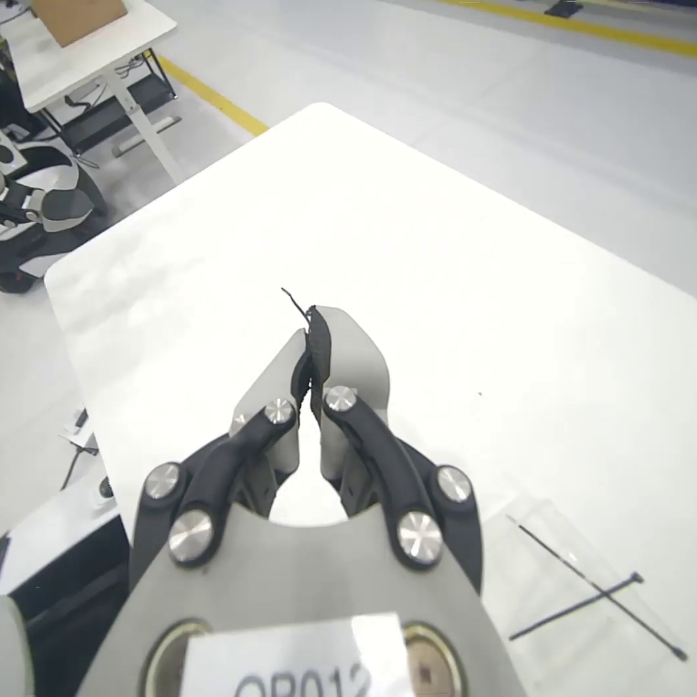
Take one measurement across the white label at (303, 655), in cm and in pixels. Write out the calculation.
Real size: about 3.3 cm
Edges: (184, 655), (406, 655)
Size in the image = 406 - 184 = 222 px
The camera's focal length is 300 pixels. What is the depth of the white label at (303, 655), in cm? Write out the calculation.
Distance from the camera = focal length * real size / size in the image = 300 * 3.3 / 222 = 4.5 cm
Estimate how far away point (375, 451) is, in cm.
7.3
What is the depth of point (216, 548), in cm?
5.6
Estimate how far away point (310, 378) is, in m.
0.114
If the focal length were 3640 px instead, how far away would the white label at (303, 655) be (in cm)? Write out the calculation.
Distance from the camera = focal length * real size / size in the image = 3640 * 3.3 / 222 = 54.1 cm
